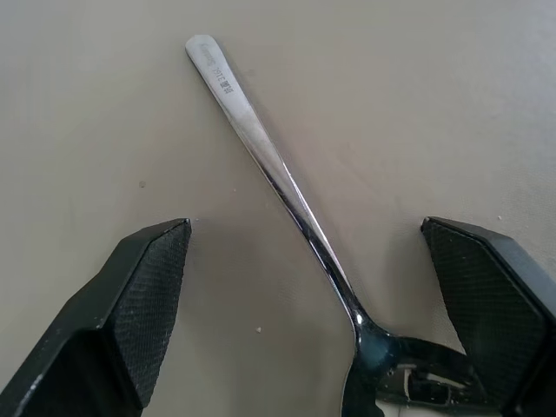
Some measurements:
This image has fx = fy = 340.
From the spoon at pixel 278,169, how far is the spot at pixel 349,386? (Unit: cm)
Straight line: 6.4 cm.
nearer the camera? the spoon at pixel 278,169 or the spot at pixel 454,399
The spot at pixel 454,399 is nearer the lens.
Find the depth of the spot at pixel 402,273. (Unit: cm)
The spot at pixel 402,273 sits about 10.0 cm away.
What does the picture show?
A shiny metal spoon lies on a plain greyish-beige surface between two black gripper fingers.
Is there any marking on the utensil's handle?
Yes, near its end.
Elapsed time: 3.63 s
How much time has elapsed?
3.63 s
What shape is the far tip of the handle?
The tip of the handle is rounded.
